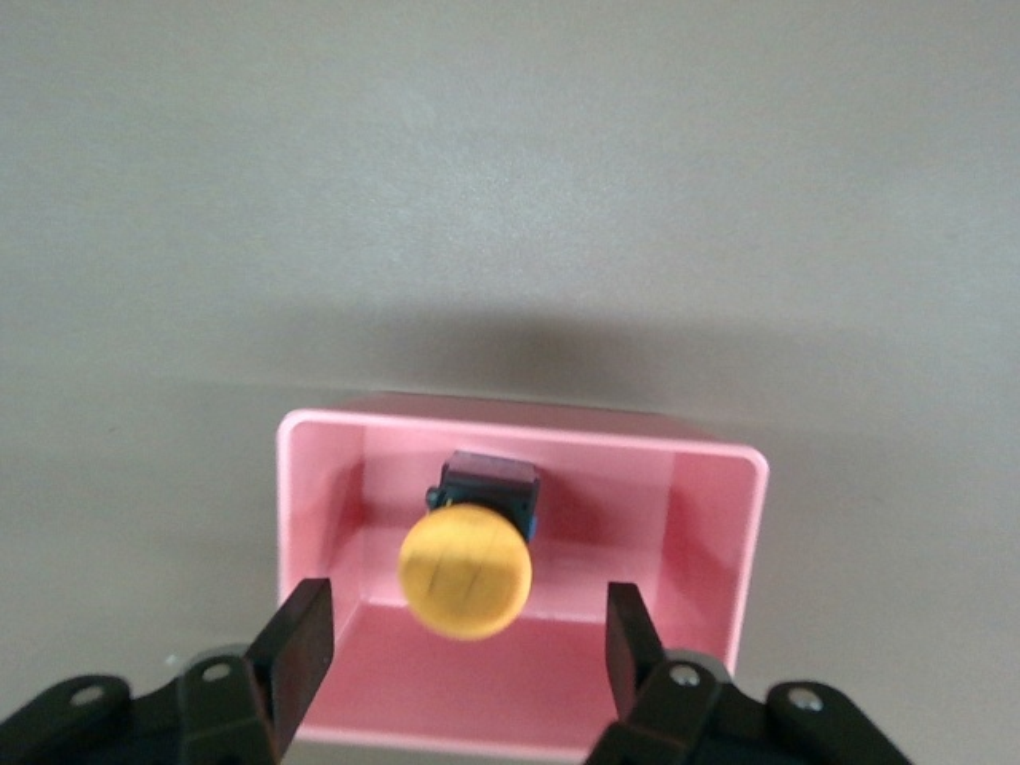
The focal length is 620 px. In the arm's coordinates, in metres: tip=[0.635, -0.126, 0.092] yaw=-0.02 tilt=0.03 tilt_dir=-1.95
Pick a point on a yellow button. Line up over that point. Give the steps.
Yellow button: at (466, 561)
Where the gripper would land: (475, 594)
Offset right in the picture ≈ -0.002 m
Offset up in the picture ≈ 0.010 m
Picture right, in the arm's axes = (cos(yaw), sin(yaw)) = (cos(-0.02), sin(-0.02)) = (1.000, -0.020)
Picture up, in the arm's axes = (-sin(yaw), cos(yaw)) = (0.020, 1.000)
Move = offset right · picture right + offset up · picture up = -0.002 · (1.000, -0.020) + 0.010 · (0.020, 1.000) = (-0.002, 0.010) m
New position = tip + move = (0.635, -0.126) + (-0.002, 0.010) = (0.633, -0.116) m
Distance to move = √((-0.002)² + 0.010²) = 0.010 m
Lined up to begin with (within 0.02 m)? 0.010 < 0.02, so yes
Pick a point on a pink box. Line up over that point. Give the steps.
Pink box: at (649, 502)
Where the gripper would land: (475, 594)
Offset right in the picture ≈ 0.067 m
Offset up in the picture ≈ -0.003 m
Picture right, in the arm's axes = (cos(yaw), sin(yaw)) = (cos(-0.02), sin(-0.02)) = (1.000, -0.020)
Picture up, in the arm's axes = (-sin(yaw), cos(yaw)) = (0.020, 1.000)
Move = offset right · picture right + offset up · picture up = 0.067 · (1.000, -0.020) + (-0.003) · (0.020, 1.000) = (0.067, -0.004) m
New position = tip + move = (0.635, -0.126) + (0.067, -0.004) = (0.702, -0.130) m
Distance to move = √(0.067² + (-0.004)²) = 0.067 m
Lined up to begin with (within 0.02 m)? 0.067 ≥ 0.02, so no
